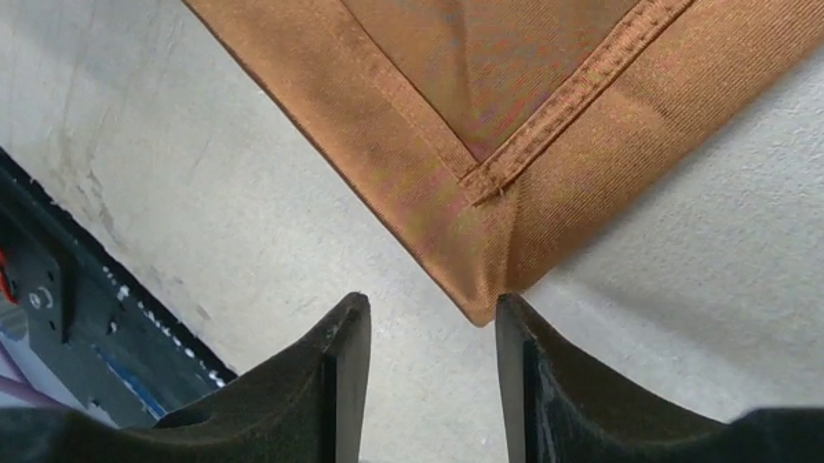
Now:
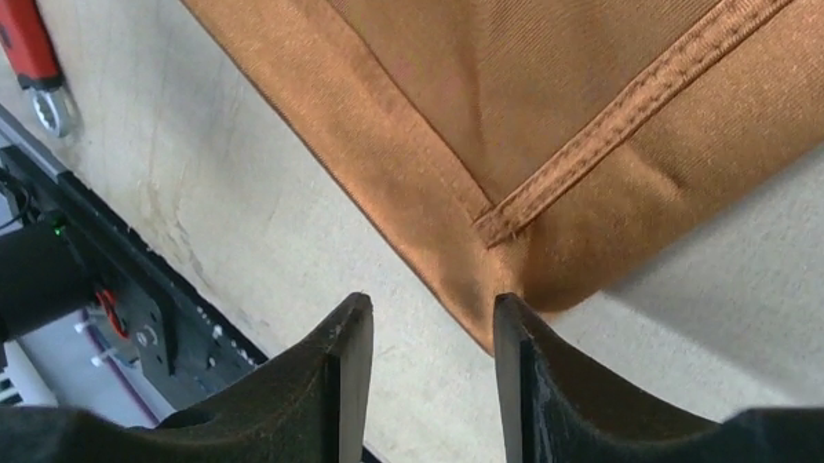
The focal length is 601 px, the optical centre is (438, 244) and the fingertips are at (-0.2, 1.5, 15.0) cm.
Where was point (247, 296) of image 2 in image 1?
[161, 252]
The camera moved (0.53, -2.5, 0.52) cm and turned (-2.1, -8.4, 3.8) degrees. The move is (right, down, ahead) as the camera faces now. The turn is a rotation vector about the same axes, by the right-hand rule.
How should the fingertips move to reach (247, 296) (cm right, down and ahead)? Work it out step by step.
In image 1: (161, 252)
Lens distortion: small
With the camera's turn undone = (161, 252) rotated by (2.1, 8.4, -3.8) degrees = (262, 245)
Shift in y = 245 − 296 = -51 px
Pixels from centre = 245 − 244 = 1 px
Depth = (focal length × move down − pixels from centre × move ahead) / shift = (601 × (-2.5) − 1 × 0.52) / (-51) = (-1502.5 − 0.52) / (-51) = -1503.02 / (-51) = 29.5 cm
Right of the camera = (x − centre x) × depth / focal length = (247 − 438) × 29.5 / 601 = -9.4 cm
Down from the camera = (y − centre y) × depth / focal length = (296 − 244) × 29.5 / 601 = 2.6 cm
Offset = (right, down, depth) − fingertips = (-9.4, 2.6, 29.5) − (-0.2, 1.5, 15.0) = (-9.2, 1.1, 14.5) cm
If I closed now, would that point be between the fingertips? no
